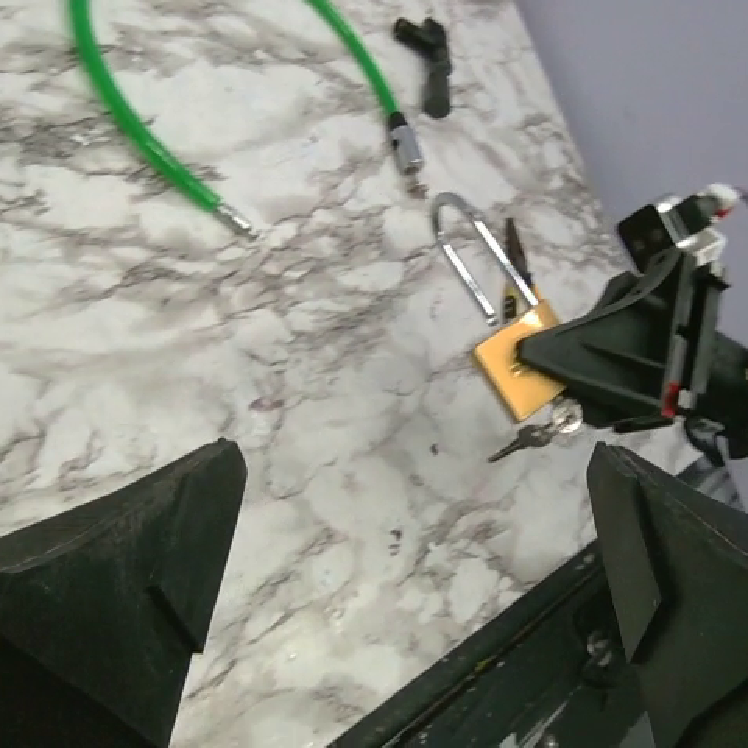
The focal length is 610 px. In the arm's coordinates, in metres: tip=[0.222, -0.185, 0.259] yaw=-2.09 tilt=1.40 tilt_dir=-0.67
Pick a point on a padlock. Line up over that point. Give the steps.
Padlock: pixel (513, 368)
Where the gripper would land: (118, 580)
Offset right in the picture ≈ 0.121 m
Offset up in the picture ≈ 0.097 m
Picture right, in the arm's axes = (cos(yaw), sin(yaw)) = (cos(-2.09), sin(-2.09)) = (-0.496, -0.868)
Picture up, in the arm's axes = (-sin(yaw), cos(yaw)) = (0.868, -0.496)
Move = offset right × picture right + offset up × picture up = 0.121 × (-0.496, -0.868) + 0.097 × (0.868, -0.496) = (0.024, -0.153) m
Goal = tip + move = (0.222, -0.185) + (0.024, -0.153) = (0.246, -0.338) m
Distance to move = √(0.024² + (-0.153)²) = 0.155 m
Lined up before moving (within 0.02 m)? 0.155 ≥ 0.02, so no
